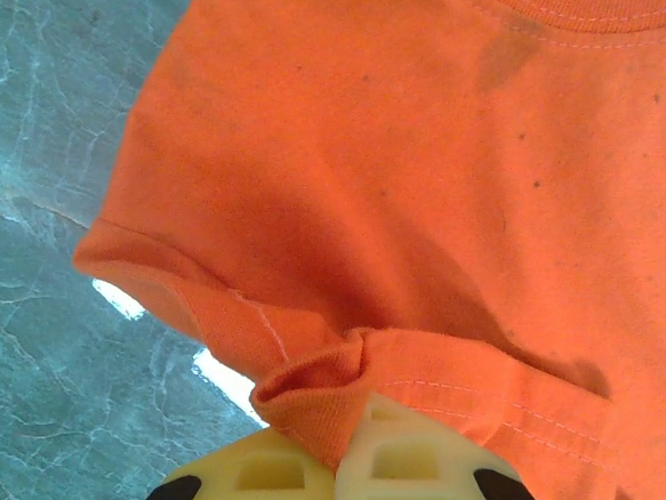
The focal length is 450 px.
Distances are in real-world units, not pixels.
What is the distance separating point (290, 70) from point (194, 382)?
98 millimetres

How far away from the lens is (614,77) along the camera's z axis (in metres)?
0.13

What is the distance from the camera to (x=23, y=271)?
0.431ft

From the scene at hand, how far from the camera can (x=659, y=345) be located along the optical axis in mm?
142

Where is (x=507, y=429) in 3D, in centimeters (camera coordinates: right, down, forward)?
(5.6, 5.7, 14.1)

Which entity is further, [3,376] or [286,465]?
[3,376]

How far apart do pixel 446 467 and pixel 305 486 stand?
2.0 centimetres

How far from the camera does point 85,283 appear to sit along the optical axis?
13.3 centimetres

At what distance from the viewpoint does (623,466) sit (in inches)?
5.81

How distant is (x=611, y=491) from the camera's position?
0.15 m

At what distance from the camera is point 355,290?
0.13 meters

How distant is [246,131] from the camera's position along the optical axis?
12.6cm

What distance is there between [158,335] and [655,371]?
0.16 m

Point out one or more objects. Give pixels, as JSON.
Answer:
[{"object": "hem", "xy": [315, 380]}]

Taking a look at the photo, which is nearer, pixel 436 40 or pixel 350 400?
pixel 350 400

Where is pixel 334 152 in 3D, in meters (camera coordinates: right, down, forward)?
(0.000, -0.028, 0.128)

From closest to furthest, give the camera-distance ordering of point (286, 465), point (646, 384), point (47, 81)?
point (286, 465) → point (47, 81) → point (646, 384)

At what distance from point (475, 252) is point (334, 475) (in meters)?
0.09
